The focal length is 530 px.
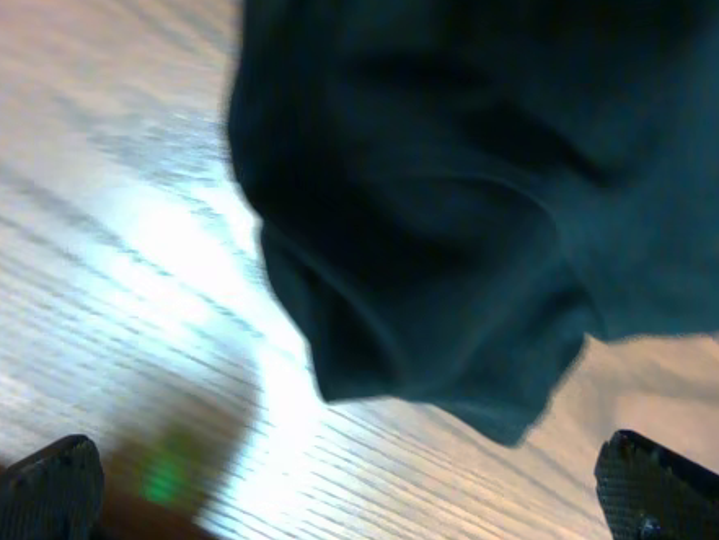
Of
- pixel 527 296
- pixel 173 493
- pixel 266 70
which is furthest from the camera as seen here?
pixel 173 493

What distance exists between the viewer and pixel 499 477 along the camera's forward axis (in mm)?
245

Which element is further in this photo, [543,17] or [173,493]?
[173,493]

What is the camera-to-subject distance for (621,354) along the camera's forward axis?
231mm

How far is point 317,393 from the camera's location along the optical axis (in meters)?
0.23

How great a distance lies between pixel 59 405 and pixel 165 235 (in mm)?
89

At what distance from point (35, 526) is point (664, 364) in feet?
0.79

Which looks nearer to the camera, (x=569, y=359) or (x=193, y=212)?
(x=193, y=212)

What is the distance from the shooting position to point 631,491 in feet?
0.28

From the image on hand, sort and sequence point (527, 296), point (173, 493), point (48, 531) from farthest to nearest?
point (173, 493) → point (527, 296) → point (48, 531)

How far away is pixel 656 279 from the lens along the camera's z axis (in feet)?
0.70

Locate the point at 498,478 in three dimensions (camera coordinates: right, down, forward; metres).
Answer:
(0.064, 0.097, 0.246)

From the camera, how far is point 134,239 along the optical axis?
200mm

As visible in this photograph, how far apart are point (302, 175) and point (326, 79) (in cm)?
3.5

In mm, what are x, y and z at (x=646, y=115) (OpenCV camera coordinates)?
(105, -57, 195)

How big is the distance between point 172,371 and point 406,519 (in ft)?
0.42

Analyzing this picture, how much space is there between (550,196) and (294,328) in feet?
0.37

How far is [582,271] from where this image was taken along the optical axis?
211mm

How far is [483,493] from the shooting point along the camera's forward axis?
24.8cm

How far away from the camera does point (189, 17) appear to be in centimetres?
17.9

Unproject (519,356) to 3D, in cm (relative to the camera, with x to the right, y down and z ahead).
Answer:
(6.4, 3.5, 21.4)

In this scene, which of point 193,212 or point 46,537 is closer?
point 46,537

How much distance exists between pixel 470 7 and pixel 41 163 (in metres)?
0.16
